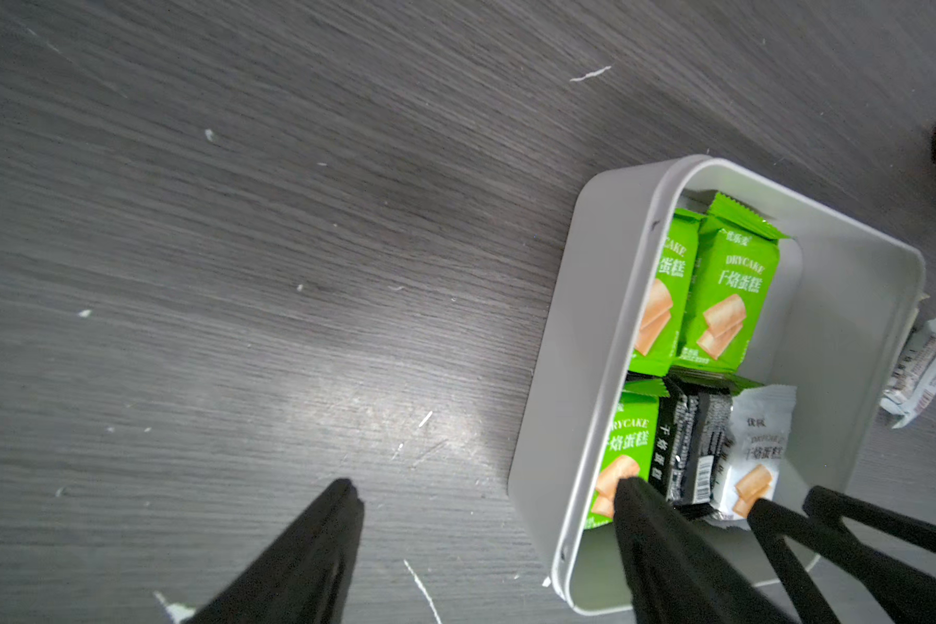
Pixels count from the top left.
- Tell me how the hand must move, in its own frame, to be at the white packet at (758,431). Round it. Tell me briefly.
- You'd move 16 centimeters right, 7 centimeters down and 9 centimeters forward.
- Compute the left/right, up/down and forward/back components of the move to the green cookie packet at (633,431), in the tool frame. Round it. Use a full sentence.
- It's 7 centimeters right, 4 centimeters down and 6 centimeters forward in the gripper's frame.
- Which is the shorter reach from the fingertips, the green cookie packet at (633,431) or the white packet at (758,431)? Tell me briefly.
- That's the green cookie packet.
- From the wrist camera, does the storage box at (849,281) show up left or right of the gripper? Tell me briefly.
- Right, no doubt.
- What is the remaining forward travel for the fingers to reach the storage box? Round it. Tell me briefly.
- 13 centimeters or so.
